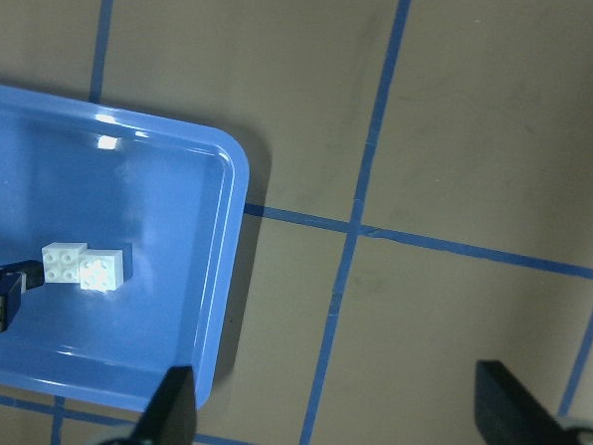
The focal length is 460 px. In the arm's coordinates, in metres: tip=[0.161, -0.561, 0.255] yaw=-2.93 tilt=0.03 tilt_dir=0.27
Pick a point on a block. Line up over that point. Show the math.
Block: at (60, 256)
Spot straight below the gripper: (320, 237)
Error right in the image ≈ -0.229 m
Error up in the image ≈ -0.009 m
Image right, in the arm's axes = (cos(yaw), sin(yaw)) = (cos(-2.93), sin(-2.93)) = (-0.978, -0.210)
Image up, in the arm's axes = (-sin(yaw), cos(yaw)) = (0.210, -0.978)
Move = error right × image right + error up × image up = -0.229 × (-0.978, -0.210) + (-0.009) × (0.210, -0.978) = (0.222, 0.057) m
Goal = tip + move = (0.161, -0.561) + (0.222, 0.057) = (0.383, -0.504) m
Length of the move = √(0.222² + 0.057²) = 0.229 m
Lined up before the move (within 0.02 m)? 0.229 ≥ 0.02, so no
